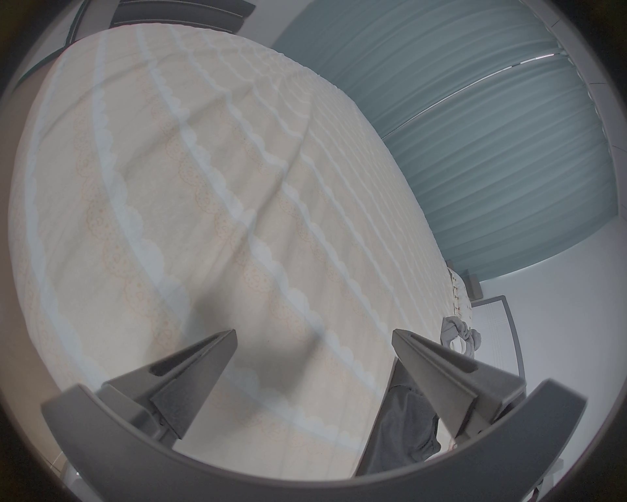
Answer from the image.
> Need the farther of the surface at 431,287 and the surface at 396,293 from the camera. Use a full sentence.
Looking at the surface at 431,287 and the surface at 396,293, the one further back is the surface at 431,287.
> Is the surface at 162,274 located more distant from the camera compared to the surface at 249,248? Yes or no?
no
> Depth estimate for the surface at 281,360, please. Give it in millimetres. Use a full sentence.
Seen from the camera, the surface at 281,360 lies at a depth of 117 mm.
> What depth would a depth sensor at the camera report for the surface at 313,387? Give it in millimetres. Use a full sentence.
From where the picture was taken, the surface at 313,387 is about 125 mm away.
